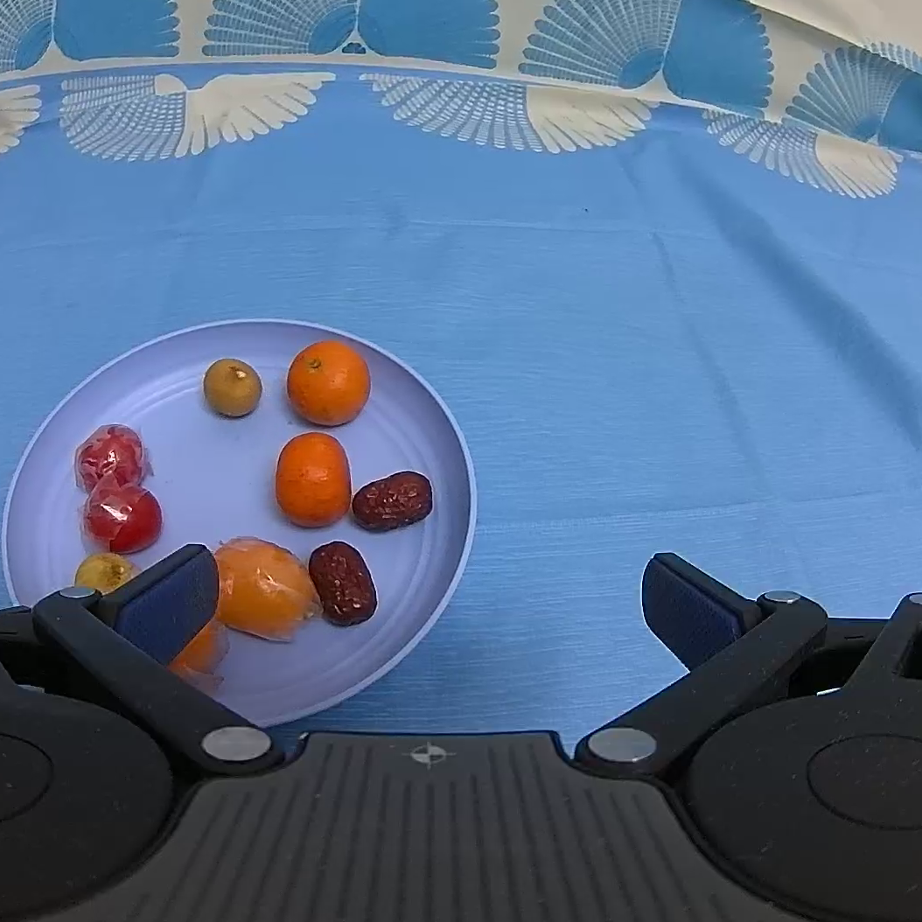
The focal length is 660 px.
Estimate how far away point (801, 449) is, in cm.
30.1
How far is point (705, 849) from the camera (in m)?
0.042
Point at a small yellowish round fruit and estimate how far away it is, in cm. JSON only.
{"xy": [229, 385], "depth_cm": 28.9}
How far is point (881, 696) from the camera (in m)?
0.056
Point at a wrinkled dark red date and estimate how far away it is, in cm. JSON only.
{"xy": [341, 578], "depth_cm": 23.2}
